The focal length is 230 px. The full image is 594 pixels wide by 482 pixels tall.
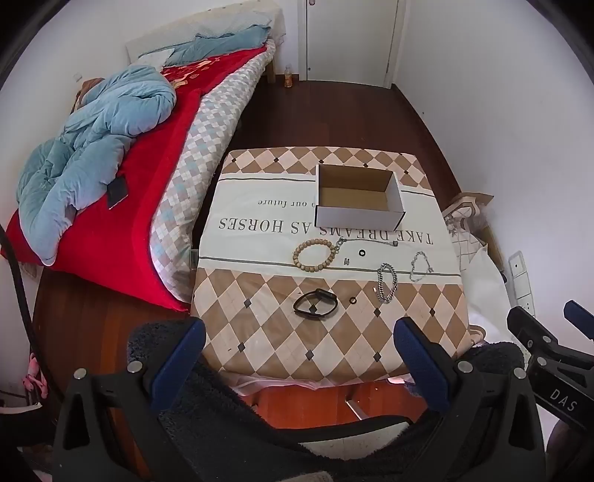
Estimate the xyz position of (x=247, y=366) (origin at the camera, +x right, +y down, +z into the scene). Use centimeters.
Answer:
(-9.0, 20.2, 35.5)

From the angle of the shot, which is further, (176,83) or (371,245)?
(176,83)

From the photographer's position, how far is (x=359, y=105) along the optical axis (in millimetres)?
1568

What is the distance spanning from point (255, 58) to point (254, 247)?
4.576 feet

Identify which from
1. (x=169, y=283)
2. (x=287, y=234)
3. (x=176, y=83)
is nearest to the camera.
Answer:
(x=287, y=234)

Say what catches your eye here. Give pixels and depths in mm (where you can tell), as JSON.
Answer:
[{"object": "black band", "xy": [315, 307]}, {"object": "cardboard box", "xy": [358, 200], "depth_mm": 515}]

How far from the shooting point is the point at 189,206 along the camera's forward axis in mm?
539

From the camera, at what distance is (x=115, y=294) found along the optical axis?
875mm

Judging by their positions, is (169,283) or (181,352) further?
(169,283)

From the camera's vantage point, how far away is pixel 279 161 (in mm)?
581

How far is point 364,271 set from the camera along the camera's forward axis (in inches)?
17.16

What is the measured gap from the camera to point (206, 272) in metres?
0.44

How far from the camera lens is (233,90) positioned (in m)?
0.82

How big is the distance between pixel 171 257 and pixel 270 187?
294 mm

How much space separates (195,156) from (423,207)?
0.66 meters

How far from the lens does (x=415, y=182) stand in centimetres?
54.9

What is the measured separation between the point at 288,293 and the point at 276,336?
83 millimetres

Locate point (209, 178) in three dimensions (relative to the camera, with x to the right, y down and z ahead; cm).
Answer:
(-26.5, -21.5, 61.7)
